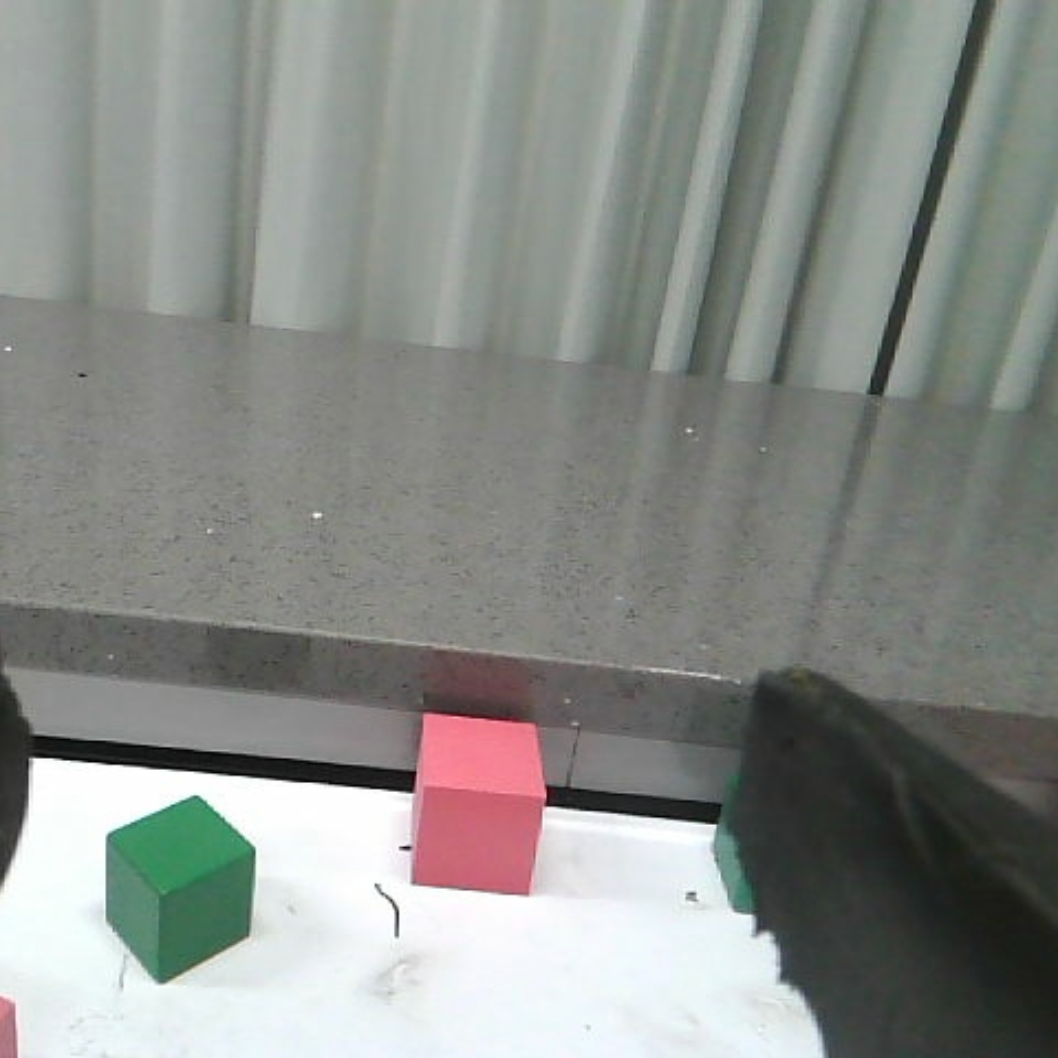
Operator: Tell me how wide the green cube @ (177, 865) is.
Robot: About 7.4cm
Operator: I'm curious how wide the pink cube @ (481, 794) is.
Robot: About 6.0cm
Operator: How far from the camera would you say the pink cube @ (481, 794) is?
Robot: About 51.4cm
